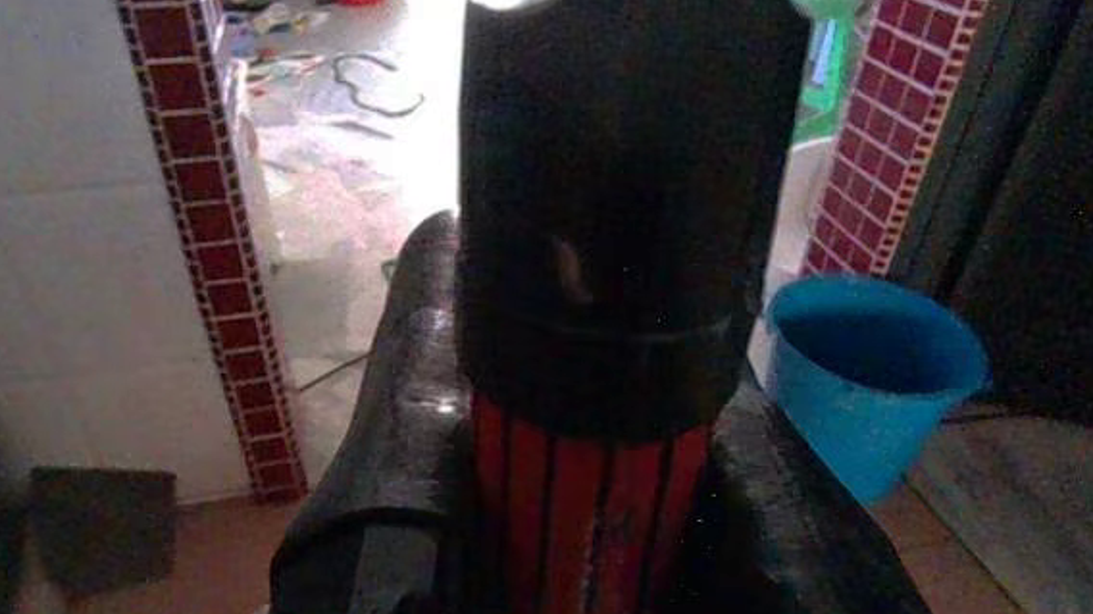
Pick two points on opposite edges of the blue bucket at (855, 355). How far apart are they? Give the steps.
Actual size ~ 26.1 cm
Edges: (787, 287), (930, 430)
Size in the image = sqrt((930 - 787)**2 + (430 - 287)**2) = 202 px
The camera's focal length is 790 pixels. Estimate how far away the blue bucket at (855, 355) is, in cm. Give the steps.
Distance from the camera = focal length * actual size / size in the image = 790 * 26.1 / 202 = 102.1 cm
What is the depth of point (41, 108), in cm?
73.1
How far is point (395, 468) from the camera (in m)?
0.062
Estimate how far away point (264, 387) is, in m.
0.955
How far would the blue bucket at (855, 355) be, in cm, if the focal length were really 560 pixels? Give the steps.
Distance from the camera = focal length * actual size / size in the image = 560 * 26.1 / 202 = 72.4 cm
